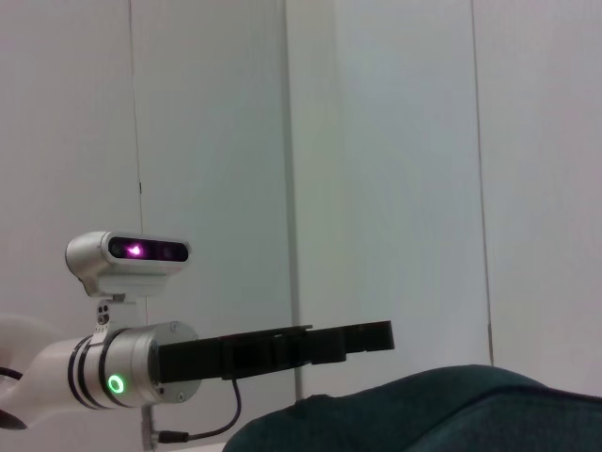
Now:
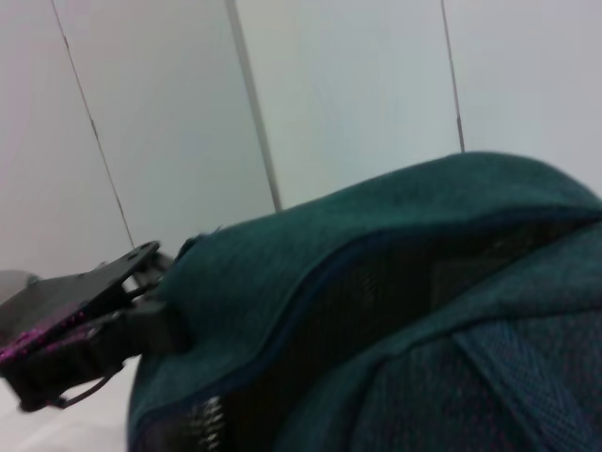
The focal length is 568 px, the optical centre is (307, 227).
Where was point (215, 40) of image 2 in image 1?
[272, 210]
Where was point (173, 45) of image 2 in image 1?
[234, 209]
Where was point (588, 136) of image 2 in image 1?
out of view
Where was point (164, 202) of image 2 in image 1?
hidden
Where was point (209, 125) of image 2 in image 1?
[250, 282]
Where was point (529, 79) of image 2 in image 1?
[556, 300]
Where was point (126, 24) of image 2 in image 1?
[198, 186]
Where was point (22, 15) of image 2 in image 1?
[112, 165]
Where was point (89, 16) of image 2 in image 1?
[169, 175]
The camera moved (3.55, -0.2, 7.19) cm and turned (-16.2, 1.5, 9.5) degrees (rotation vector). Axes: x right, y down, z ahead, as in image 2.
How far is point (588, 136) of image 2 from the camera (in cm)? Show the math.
In image 1: out of view, so can't triangulate
Depth ≈ 46.2 cm
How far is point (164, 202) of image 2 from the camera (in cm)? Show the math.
In image 1: hidden, so can't triangulate
Depth ≈ 123.3 cm
